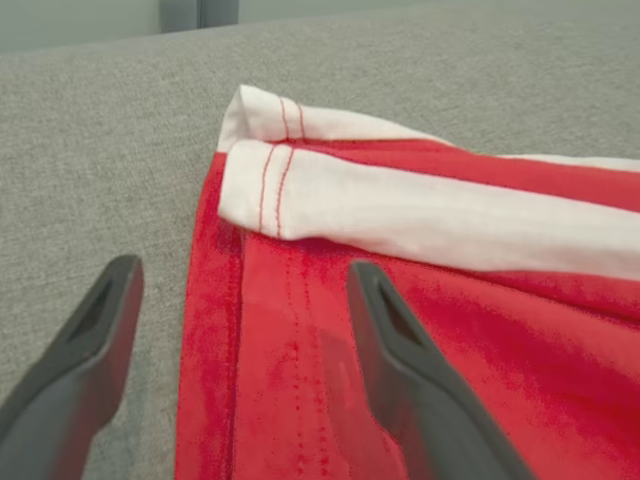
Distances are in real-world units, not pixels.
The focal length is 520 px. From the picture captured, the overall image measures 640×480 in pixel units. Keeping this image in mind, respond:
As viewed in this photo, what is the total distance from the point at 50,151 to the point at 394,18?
196 mm

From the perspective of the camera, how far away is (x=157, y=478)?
0.341ft

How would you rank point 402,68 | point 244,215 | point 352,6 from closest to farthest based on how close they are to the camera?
point 244,215
point 402,68
point 352,6

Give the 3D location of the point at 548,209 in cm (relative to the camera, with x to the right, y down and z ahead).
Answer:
(6.0, -0.8, 15.0)

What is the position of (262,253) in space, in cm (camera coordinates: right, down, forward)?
(-1.5, 0.4, 13.7)

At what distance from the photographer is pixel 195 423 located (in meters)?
0.109

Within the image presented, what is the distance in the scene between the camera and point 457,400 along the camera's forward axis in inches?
2.97

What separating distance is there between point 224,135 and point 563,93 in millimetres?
159

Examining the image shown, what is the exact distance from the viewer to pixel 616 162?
7.58 inches

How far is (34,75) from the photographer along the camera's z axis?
0.631ft

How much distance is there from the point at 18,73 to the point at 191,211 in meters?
0.109

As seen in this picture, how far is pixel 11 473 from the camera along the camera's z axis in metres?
0.057

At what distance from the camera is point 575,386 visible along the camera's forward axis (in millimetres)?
129

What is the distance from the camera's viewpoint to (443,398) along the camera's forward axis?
7.6 centimetres

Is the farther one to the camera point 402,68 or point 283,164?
point 402,68

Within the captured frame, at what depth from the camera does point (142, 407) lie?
0.370 ft

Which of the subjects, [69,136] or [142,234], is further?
[69,136]

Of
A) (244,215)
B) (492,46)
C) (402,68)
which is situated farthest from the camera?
(492,46)

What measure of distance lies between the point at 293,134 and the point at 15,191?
86 mm

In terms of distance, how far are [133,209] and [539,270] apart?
0.370 ft

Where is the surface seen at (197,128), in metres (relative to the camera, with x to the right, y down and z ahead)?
(-0.043, -0.040, 0.180)

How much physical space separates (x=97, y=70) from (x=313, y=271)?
0.134 meters

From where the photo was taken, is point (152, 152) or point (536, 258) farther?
point (152, 152)
